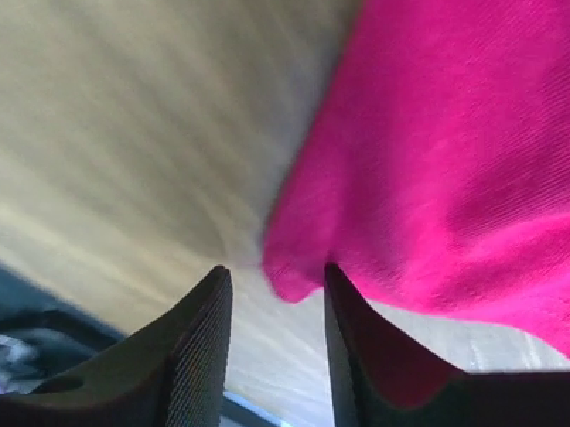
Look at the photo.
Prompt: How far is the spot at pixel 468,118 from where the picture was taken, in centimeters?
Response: About 9.6 cm from the camera.

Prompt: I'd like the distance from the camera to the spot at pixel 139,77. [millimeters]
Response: 99 mm from the camera.

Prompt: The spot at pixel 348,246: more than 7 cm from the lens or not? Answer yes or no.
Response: Yes.

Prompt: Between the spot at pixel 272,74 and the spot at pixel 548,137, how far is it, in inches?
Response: Close to 1.9 in.

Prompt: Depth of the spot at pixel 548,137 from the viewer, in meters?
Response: That's 0.095 m.

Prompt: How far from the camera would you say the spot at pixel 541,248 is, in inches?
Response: The camera is 4.7 in from the spot at pixel 541,248.

